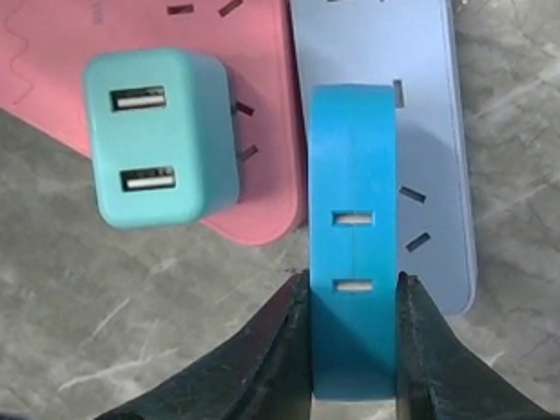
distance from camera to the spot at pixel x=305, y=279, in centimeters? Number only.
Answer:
14.0
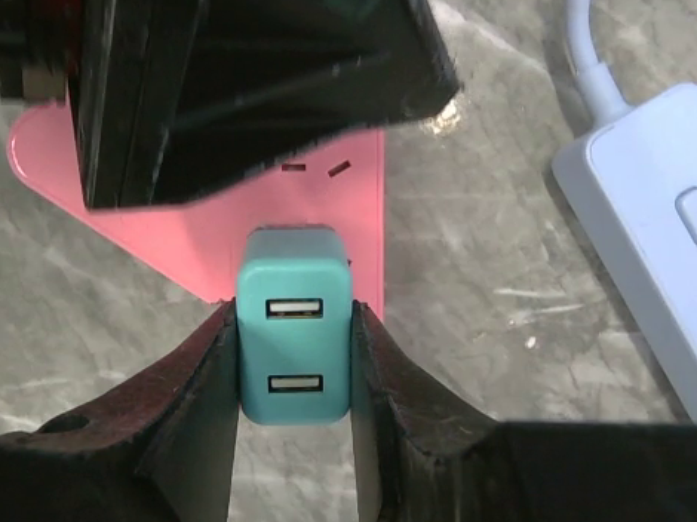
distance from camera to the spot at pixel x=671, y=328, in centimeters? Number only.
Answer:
18.4
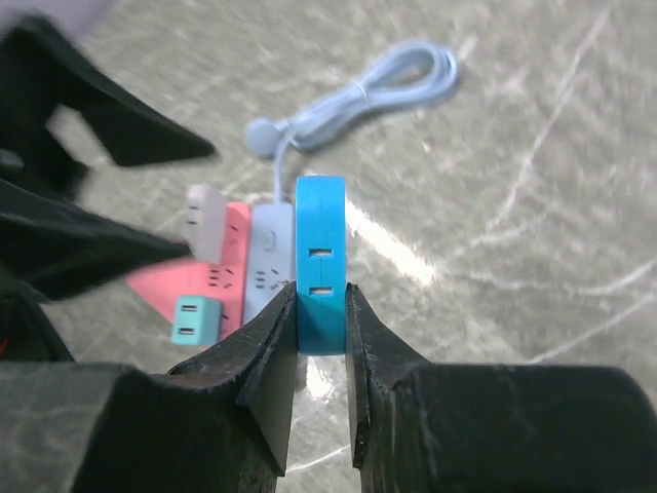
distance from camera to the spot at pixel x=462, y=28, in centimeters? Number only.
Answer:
41.0
